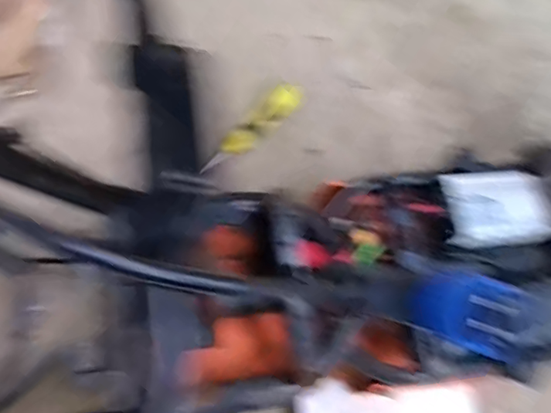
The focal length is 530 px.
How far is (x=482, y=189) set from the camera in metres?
0.562

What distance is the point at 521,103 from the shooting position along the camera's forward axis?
2.375 feet

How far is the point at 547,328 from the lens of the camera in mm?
539

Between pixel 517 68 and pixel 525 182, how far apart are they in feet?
0.753

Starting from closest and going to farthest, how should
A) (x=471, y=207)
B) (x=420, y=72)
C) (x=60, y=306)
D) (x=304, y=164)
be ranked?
1. (x=60, y=306)
2. (x=471, y=207)
3. (x=304, y=164)
4. (x=420, y=72)

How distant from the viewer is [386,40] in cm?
73.3

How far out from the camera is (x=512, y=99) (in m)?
0.725

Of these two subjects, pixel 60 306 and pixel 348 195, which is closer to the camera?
pixel 60 306

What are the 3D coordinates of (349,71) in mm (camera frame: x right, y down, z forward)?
(99, -181, 722)

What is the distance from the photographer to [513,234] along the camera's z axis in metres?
0.548

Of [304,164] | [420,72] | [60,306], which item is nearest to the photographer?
[60,306]

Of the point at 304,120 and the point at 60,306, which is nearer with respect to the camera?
the point at 60,306

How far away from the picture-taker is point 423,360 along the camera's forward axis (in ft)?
1.689

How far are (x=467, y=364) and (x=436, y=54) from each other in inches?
16.45

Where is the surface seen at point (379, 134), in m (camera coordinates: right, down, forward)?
(0.133, -0.093, 0.700)

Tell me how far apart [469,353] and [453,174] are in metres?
0.180

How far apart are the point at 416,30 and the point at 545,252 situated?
1.124 ft

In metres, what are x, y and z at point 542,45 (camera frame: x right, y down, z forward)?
(0.354, -0.214, 0.735)

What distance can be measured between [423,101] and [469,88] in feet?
0.210

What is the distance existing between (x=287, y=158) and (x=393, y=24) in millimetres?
249

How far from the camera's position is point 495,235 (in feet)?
1.792

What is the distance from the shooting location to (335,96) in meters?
0.710
